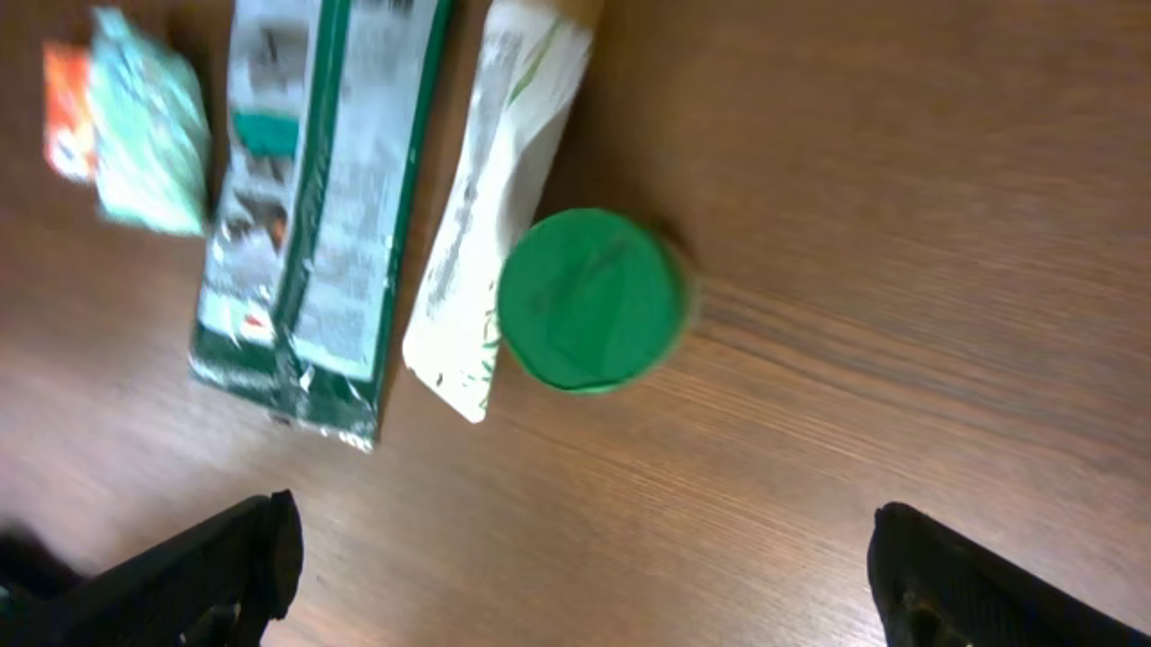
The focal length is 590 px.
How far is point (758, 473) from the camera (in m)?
0.271
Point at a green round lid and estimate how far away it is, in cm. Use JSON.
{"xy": [594, 288], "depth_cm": 20.5}
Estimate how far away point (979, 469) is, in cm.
24.2
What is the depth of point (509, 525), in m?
0.316
